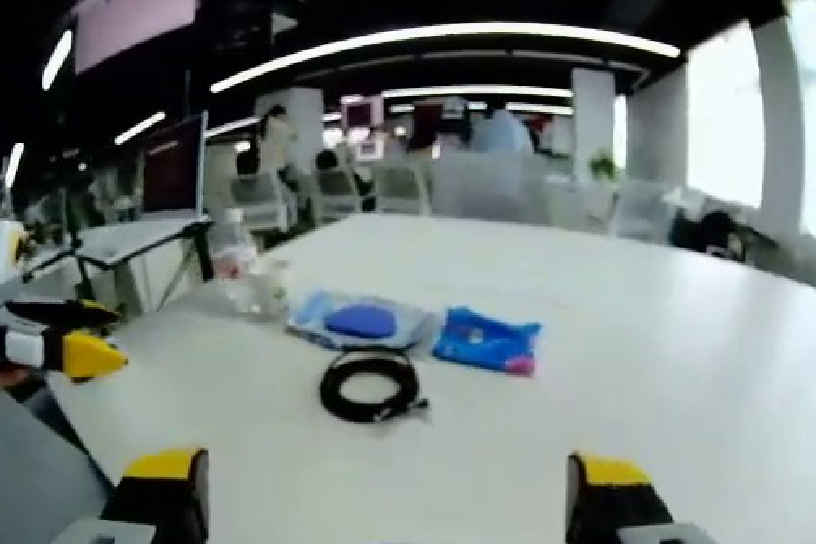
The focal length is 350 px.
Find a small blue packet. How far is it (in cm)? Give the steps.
Pixel: (476, 340)
Endpoints: (441, 330), (532, 350)
Size in pixels = sqrt((532 - 441)**2 + (350 - 330)**2) = 93 px
Actual size ~ 12.0 cm
Distance from the camera = focal length * actual size / size in pixels = 350 * 12.0 / 93 = 45.2 cm
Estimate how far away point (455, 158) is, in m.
1.255
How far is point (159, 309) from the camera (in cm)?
61.0
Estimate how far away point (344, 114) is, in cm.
339.5
